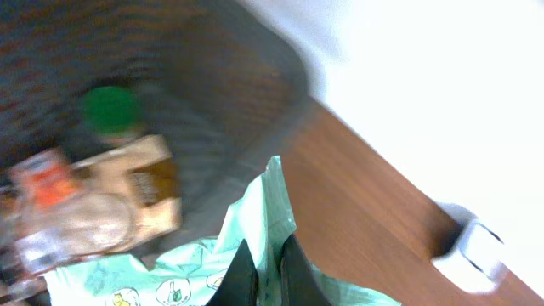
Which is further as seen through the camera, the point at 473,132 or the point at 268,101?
the point at 473,132

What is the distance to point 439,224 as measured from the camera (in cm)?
66.0

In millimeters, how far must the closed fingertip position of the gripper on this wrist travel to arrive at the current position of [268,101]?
293

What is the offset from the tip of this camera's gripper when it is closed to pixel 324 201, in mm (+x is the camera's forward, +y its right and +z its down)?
(491, 110, 67)

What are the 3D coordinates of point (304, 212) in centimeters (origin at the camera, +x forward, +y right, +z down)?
(56.1, 6.5, 11.9)

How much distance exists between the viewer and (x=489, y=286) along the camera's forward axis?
56.8 centimetres

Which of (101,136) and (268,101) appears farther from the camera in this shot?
(101,136)

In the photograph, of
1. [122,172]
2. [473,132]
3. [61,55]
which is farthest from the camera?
[473,132]

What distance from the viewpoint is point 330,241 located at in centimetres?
55.6

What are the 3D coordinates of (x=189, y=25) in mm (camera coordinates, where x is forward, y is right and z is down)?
(359, -108, -168)

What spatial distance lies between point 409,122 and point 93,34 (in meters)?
0.562

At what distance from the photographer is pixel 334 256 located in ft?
1.796

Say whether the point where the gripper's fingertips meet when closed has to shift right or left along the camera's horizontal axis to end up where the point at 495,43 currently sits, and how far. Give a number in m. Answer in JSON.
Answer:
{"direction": "right", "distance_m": 0.322}

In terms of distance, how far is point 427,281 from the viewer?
59.3 cm

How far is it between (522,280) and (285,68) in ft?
2.671

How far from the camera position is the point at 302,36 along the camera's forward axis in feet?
1.915

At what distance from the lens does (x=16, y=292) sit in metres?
0.342

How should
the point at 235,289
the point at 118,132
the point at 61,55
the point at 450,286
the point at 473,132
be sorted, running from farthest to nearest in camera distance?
1. the point at 450,286
2. the point at 473,132
3. the point at 118,132
4. the point at 61,55
5. the point at 235,289

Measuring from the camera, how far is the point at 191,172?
0.477m

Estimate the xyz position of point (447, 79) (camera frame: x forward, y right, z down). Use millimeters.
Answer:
(464, 297, -126)

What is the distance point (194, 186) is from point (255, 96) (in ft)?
0.642

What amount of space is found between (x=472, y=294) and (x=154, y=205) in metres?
0.705

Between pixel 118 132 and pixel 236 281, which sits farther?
pixel 118 132

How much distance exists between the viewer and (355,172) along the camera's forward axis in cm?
63.7

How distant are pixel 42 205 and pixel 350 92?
575 millimetres

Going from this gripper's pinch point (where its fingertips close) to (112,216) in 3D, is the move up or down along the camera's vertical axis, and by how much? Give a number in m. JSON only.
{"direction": "down", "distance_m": 0.059}

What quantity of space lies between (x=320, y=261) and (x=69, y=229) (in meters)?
0.421
